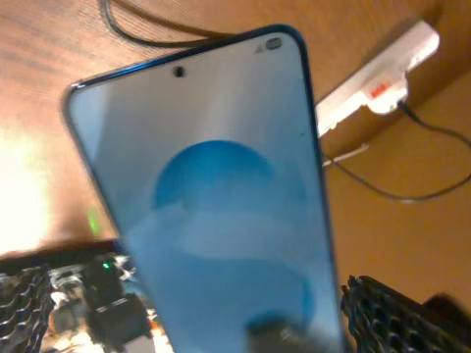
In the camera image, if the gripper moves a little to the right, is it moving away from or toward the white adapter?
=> toward
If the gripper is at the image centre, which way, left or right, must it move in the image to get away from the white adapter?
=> left
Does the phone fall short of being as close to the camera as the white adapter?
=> no
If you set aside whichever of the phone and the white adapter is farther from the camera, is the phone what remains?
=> yes
